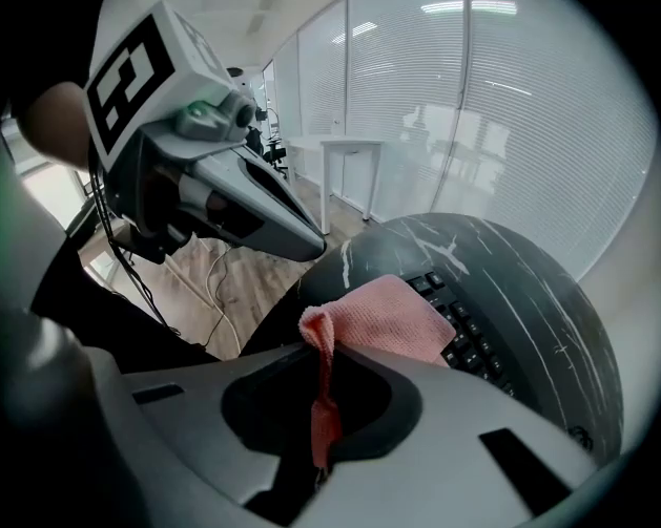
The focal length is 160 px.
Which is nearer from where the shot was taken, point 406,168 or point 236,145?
point 236,145

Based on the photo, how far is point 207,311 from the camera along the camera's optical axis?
86.9 cm

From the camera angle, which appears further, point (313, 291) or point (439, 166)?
point (439, 166)

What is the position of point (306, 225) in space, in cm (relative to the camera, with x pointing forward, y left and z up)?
(11.5, 1.8, 2.9)

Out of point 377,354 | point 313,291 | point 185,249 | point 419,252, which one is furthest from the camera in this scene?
point 185,249

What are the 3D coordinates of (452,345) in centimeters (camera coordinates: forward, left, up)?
(9.7, -9.4, -6.3)

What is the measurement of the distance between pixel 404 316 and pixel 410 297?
1.9 centimetres

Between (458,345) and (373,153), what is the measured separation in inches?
57.27

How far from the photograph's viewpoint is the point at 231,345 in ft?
2.447

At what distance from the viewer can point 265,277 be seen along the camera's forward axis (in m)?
1.065

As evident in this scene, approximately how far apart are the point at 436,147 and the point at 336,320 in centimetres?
127.2

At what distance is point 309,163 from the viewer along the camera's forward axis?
2172 millimetres

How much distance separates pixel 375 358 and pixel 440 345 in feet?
0.203

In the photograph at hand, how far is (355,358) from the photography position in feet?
0.262

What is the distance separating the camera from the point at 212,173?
0.197 feet

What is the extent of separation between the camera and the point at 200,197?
6.7 cm

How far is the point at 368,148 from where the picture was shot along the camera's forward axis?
3.494 feet

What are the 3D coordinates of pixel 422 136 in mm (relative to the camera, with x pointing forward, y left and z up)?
(827, -641, 879)

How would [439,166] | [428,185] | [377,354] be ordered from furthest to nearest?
[428,185], [439,166], [377,354]

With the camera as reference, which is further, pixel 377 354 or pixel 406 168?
pixel 406 168

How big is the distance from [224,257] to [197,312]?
0.508 m

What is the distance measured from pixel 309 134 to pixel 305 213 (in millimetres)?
2538

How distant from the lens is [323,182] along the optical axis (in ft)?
3.501
